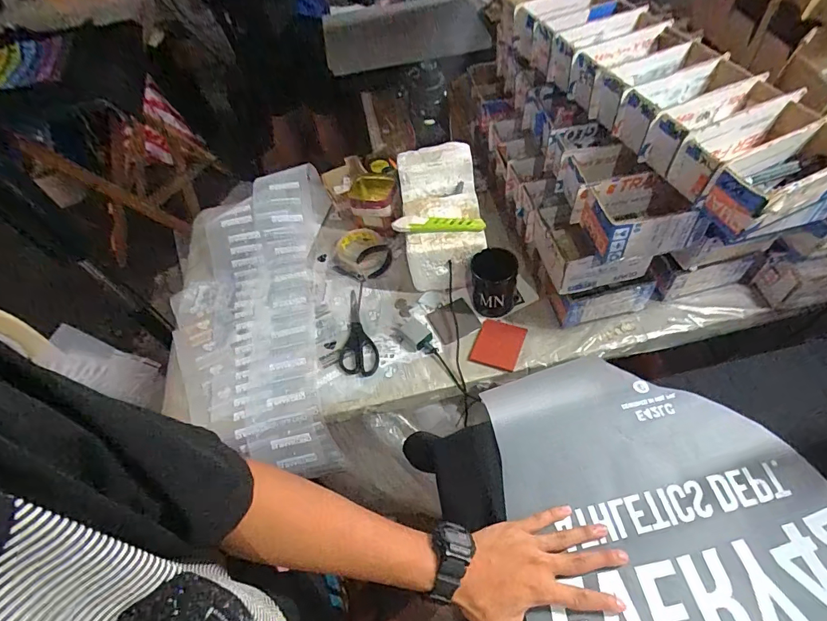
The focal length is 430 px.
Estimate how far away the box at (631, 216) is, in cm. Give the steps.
Edge pixels: (580, 216), (698, 216)
Real span across the view: about 17.1 cm
Span in pixels = 698 - 580 = 118 px
Depth = focal length * real span / span in pixels = 430 * 17.1 / 118 = 62.3 cm
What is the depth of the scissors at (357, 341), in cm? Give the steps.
Edge pixels: (361, 283), (343, 372)
Real span across the view: about 16.9 cm
Span in pixels = sqrt((361 - 343)^2 + (372 - 283)^2) = 91 px
Depth = focal length * real span / span in pixels = 430 * 16.9 / 91 = 79.9 cm
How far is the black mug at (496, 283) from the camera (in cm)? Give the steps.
Edge pixels: (493, 247), (493, 318)
Real span across the view: about 12.4 cm
Span in pixels = 318 - 247 = 71 px
Depth = focal length * real span / span in pixels = 430 * 12.4 / 71 = 75.1 cm
